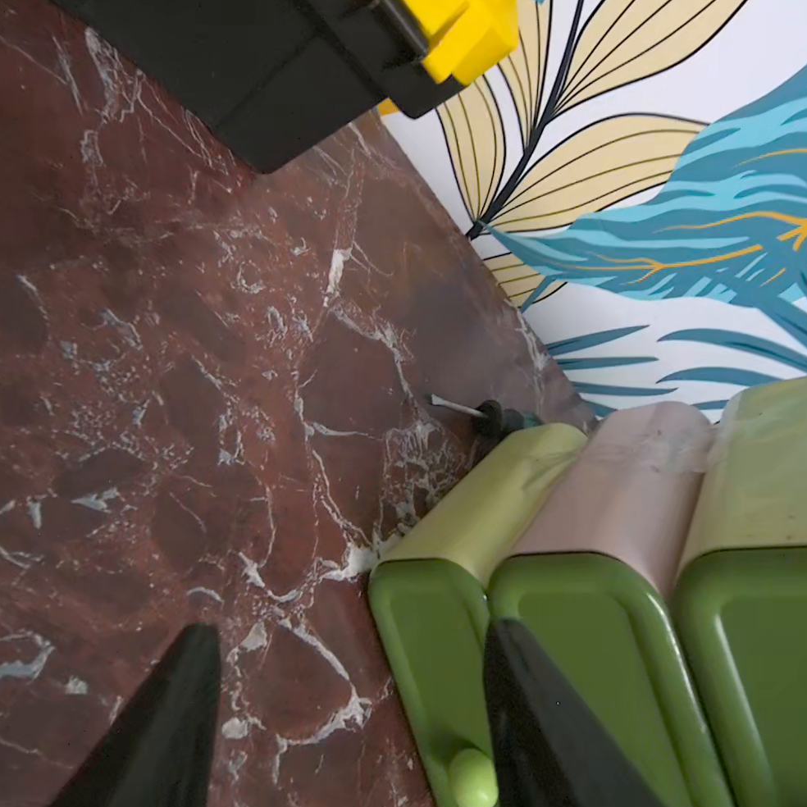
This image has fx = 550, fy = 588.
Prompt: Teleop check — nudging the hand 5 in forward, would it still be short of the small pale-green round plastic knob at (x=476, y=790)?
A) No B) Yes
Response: A

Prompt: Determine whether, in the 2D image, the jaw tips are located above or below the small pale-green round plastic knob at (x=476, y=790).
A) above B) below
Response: A

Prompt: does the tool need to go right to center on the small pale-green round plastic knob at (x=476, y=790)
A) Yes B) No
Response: A

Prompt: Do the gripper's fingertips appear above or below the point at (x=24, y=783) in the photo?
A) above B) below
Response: A

